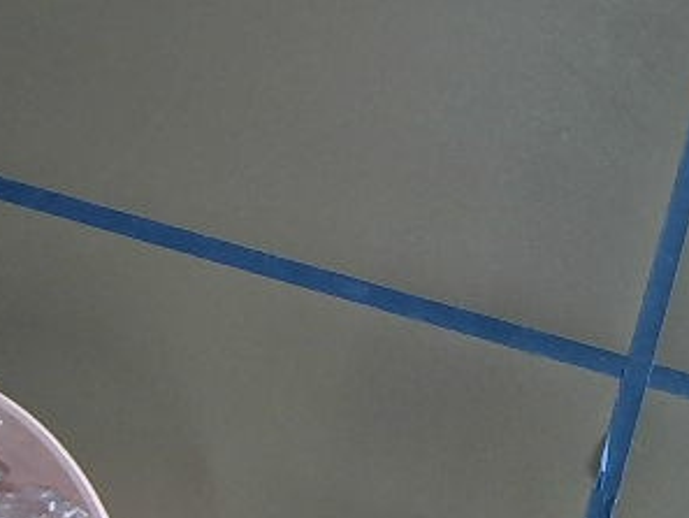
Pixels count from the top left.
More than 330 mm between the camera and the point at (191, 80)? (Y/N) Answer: Y
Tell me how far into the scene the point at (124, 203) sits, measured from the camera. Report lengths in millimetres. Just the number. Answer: 475
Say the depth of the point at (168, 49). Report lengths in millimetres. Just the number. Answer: 498
